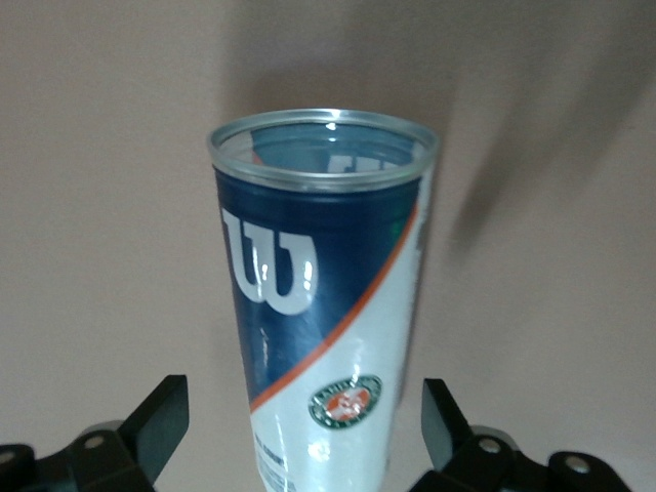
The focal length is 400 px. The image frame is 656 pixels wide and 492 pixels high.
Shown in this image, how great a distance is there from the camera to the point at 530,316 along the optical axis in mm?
203

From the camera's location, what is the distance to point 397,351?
0.15m

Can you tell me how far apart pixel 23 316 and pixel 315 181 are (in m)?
0.26

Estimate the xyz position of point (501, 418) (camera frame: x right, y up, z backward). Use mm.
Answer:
(106, -105, -246)

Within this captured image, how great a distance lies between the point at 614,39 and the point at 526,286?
4.24 inches

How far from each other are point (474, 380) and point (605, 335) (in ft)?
0.24

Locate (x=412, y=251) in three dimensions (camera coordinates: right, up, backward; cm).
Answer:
(2.7, 0.0, -13.4)

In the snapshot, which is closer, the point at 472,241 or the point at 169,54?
the point at 169,54

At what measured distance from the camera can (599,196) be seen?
16.7cm

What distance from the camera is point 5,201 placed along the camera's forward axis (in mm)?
212

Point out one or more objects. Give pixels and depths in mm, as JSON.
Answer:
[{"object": "can", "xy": [319, 309], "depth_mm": 124}]

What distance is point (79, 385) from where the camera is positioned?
29.1cm

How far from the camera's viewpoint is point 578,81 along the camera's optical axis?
0.15m

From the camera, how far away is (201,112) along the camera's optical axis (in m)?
0.17

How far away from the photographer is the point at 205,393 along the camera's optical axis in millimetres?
274

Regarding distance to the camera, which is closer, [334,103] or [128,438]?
[128,438]

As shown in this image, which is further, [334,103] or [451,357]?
[451,357]

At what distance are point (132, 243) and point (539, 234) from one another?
0.21m
